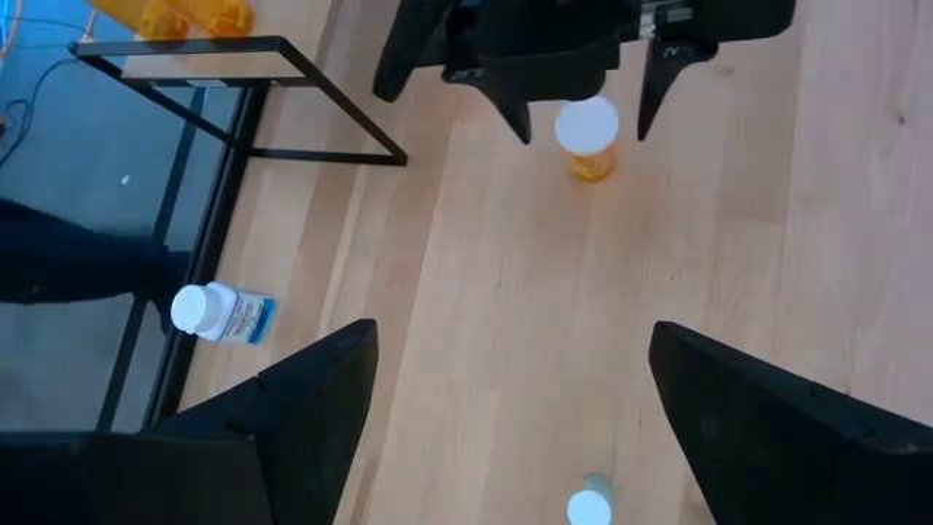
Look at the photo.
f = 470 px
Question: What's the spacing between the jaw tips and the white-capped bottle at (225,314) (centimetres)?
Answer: 38.4

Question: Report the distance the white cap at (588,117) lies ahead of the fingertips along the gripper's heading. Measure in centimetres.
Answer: 26.2

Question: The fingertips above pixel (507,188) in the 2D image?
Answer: no

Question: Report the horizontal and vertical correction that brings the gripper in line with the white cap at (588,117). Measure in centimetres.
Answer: right 7.4; up 4.1

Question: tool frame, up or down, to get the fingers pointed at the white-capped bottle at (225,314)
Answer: down

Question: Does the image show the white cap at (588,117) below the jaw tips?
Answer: no

